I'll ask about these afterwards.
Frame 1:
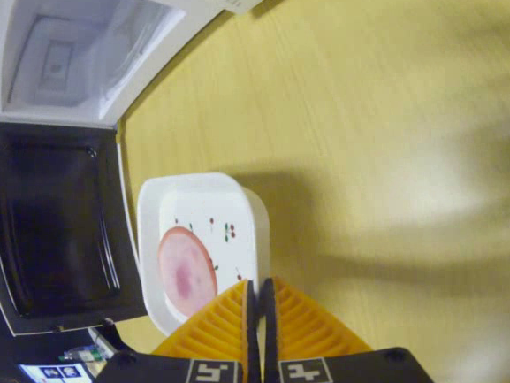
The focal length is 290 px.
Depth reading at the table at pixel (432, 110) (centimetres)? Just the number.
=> 13.4
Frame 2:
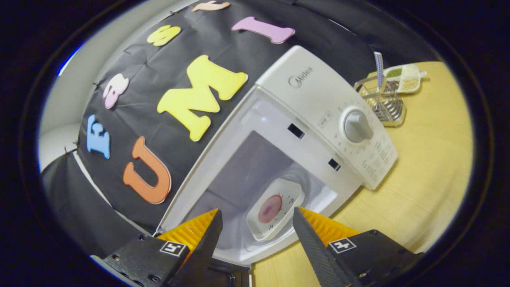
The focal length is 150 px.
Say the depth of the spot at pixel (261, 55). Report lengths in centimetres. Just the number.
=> 47.0
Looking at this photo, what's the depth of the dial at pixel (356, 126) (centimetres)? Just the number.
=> 13.9
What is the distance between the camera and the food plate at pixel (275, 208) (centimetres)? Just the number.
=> 30.9
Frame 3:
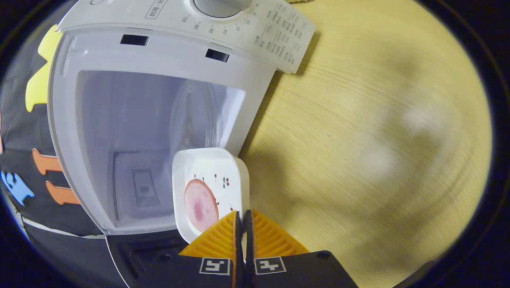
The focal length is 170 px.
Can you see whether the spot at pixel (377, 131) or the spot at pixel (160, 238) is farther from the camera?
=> spot at pixel (160, 238)
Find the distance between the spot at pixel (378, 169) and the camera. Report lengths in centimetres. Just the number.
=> 12.1
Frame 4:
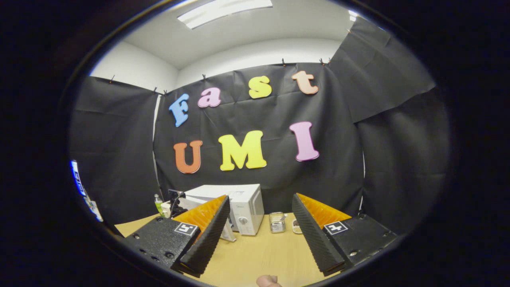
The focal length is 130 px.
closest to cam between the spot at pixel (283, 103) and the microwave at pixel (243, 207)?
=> microwave at pixel (243, 207)
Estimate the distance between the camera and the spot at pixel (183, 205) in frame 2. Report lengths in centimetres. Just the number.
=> 18.6
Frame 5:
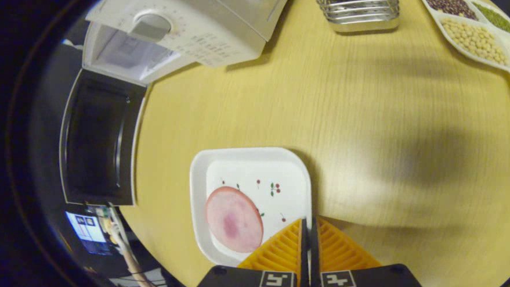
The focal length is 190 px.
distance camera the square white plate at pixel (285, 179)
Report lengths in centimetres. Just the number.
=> 15.6
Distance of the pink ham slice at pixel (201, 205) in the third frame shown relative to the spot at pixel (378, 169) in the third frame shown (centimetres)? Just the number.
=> 21.7
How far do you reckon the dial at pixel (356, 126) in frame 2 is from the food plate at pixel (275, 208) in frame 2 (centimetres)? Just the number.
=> 26.9
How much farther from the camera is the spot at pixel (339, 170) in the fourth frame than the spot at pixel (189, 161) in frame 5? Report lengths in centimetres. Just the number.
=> 51.1
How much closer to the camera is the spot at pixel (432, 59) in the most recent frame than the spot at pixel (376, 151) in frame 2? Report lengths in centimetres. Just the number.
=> 6.3
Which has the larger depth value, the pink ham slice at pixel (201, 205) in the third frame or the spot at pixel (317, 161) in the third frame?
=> pink ham slice at pixel (201, 205) in the third frame
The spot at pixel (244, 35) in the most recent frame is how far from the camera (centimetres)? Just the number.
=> 15.8
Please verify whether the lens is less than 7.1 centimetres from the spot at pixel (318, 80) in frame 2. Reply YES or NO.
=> NO
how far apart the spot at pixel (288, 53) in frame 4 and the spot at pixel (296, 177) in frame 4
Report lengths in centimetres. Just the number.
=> 151.7
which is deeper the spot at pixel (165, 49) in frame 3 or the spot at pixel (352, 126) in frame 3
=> spot at pixel (352, 126) in frame 3
